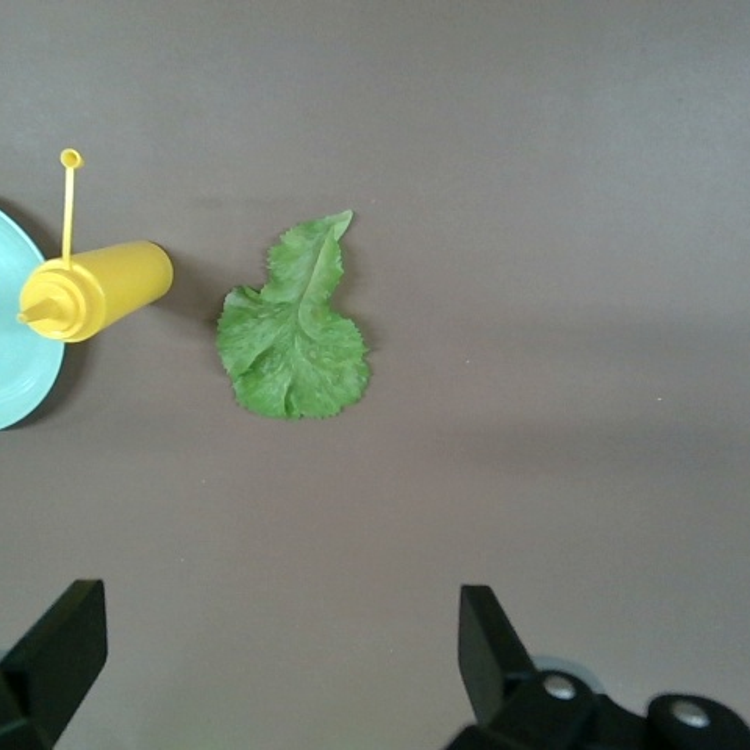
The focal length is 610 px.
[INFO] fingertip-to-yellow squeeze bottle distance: 23.3 centimeters.
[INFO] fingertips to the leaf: 32.3 centimeters.
